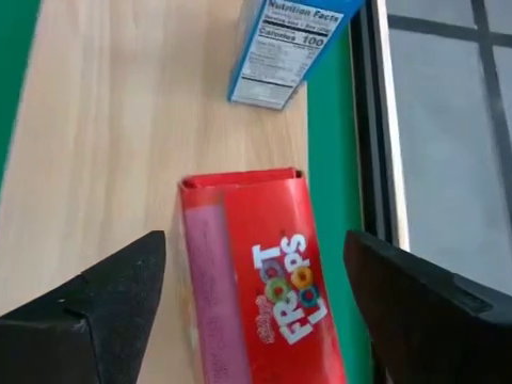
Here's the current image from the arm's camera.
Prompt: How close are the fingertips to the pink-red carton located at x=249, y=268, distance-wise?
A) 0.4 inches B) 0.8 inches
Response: A) 0.4 inches

